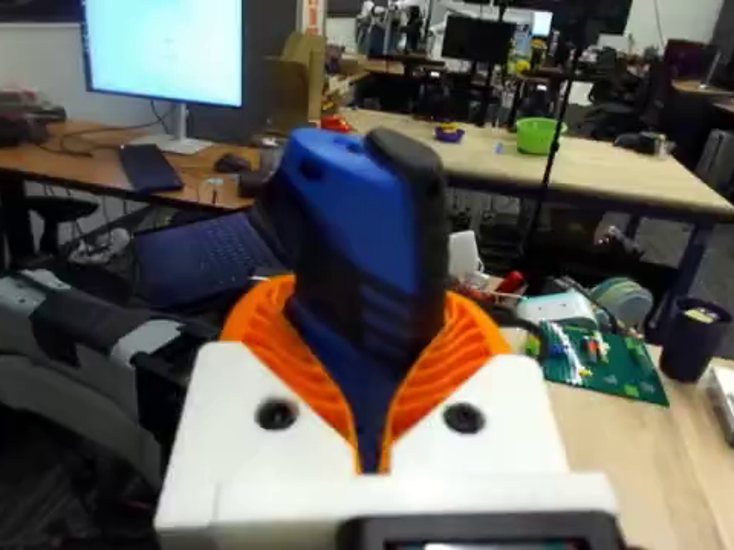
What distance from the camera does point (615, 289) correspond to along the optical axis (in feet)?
3.646

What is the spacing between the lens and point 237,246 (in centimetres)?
109.5

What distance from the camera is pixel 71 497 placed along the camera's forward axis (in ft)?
5.081

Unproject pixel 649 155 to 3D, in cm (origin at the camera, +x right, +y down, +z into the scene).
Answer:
(132.7, -56.7, 266.1)

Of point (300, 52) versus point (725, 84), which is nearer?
point (300, 52)

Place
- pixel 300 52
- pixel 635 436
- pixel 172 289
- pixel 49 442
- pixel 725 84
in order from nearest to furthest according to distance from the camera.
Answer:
pixel 635 436, pixel 172 289, pixel 49 442, pixel 300 52, pixel 725 84

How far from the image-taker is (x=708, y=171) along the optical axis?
181.31 inches

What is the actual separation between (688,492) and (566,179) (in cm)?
168.1

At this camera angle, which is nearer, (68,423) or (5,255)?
(68,423)

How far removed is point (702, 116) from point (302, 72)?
4475mm

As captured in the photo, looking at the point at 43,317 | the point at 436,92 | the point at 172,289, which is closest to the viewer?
the point at 43,317

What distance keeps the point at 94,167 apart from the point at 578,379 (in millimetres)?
1522

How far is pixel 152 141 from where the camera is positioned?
2007mm

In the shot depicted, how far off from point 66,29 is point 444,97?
182.6cm

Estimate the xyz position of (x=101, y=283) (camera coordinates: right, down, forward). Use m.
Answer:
(-0.832, 0.026, 1.732)

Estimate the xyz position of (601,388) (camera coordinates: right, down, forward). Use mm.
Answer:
(313, 152, 757)

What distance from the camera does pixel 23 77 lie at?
2252 mm

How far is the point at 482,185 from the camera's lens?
6.961 ft

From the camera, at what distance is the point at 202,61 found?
1.795 metres

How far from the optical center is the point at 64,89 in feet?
8.065

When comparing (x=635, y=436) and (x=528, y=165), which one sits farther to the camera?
(x=528, y=165)

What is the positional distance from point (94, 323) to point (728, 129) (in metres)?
5.740

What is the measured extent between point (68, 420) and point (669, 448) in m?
0.643
